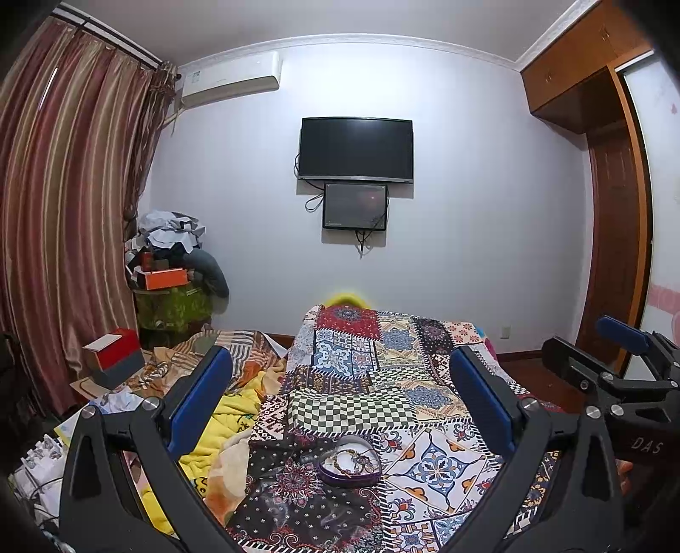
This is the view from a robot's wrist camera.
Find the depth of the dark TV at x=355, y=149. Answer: 1.53 m
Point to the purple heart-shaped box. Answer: x=349, y=461
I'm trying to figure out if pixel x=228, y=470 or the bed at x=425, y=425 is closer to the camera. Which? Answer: pixel x=228, y=470
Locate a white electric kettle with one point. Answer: no white electric kettle in view
